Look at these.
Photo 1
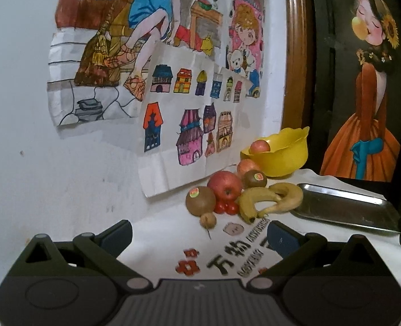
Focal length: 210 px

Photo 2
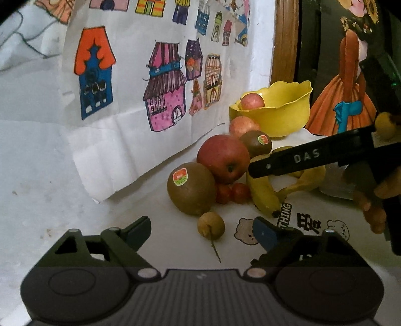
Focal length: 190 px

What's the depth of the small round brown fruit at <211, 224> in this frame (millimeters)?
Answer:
177 millimetres.
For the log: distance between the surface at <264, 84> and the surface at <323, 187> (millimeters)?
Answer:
445 millimetres.
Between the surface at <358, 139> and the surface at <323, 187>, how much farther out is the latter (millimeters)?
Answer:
158 millimetres.
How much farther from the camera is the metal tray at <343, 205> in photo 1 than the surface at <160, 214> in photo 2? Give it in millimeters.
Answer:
234 millimetres.
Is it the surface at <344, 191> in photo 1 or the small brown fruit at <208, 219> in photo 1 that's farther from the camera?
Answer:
The surface at <344, 191> in photo 1.
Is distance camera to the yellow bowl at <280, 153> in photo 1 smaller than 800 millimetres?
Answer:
Yes.
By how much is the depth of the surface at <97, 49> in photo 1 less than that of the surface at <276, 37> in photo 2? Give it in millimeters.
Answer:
222 millimetres.
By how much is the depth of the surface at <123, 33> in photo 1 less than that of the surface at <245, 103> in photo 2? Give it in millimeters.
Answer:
184 millimetres.
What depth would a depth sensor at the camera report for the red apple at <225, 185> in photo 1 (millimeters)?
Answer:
417 millimetres.
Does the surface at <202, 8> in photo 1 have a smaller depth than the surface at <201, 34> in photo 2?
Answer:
No.
